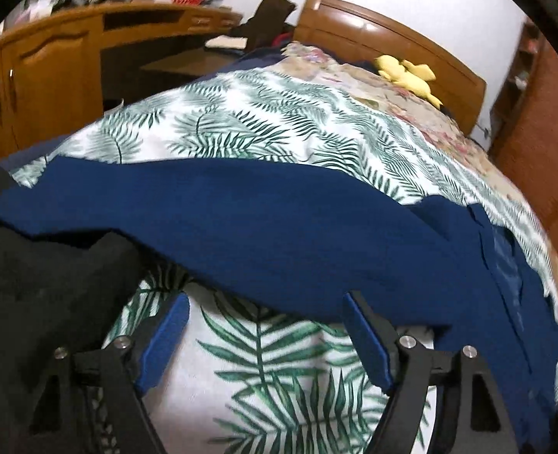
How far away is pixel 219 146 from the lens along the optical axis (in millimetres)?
246

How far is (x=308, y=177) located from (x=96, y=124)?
0.294 meters

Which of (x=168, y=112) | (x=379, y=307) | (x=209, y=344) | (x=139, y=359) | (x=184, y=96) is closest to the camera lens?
(x=139, y=359)

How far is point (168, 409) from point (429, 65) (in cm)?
190.4

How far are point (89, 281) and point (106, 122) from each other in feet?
0.936

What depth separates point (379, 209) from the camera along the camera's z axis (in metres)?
0.179

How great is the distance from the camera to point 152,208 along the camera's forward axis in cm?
12.5

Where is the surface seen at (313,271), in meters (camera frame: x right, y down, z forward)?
(0.021, 0.027, 0.140)

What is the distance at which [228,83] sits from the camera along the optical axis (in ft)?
1.446

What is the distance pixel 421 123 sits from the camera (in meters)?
0.869

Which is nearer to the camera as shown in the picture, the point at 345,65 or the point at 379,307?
the point at 379,307

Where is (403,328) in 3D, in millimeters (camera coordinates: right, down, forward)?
(96, 77, 151)

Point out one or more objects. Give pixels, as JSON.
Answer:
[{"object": "black garment", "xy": [29, 282]}]

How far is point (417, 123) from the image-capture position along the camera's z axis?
81.0 centimetres

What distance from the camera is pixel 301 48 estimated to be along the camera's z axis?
1.035 m

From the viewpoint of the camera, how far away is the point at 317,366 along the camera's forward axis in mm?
121

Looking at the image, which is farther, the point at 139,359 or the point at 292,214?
the point at 292,214
